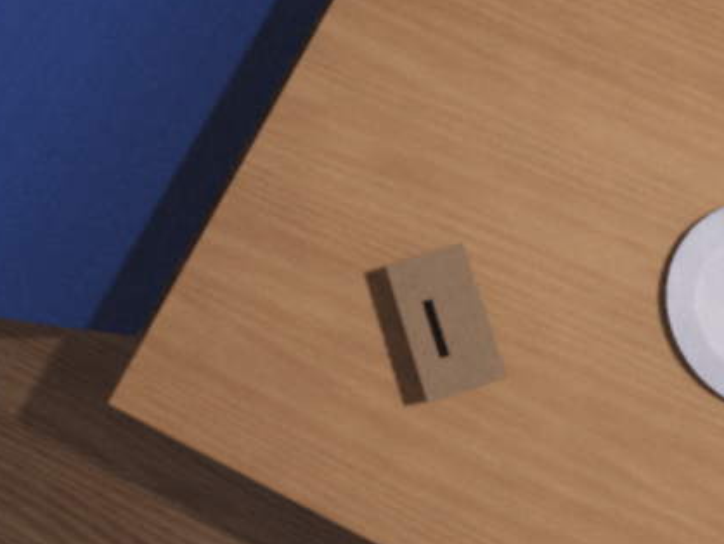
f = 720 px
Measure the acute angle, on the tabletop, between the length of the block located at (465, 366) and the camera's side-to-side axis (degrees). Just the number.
73
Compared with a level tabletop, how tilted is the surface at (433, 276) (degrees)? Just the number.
0
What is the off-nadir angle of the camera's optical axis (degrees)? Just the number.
9
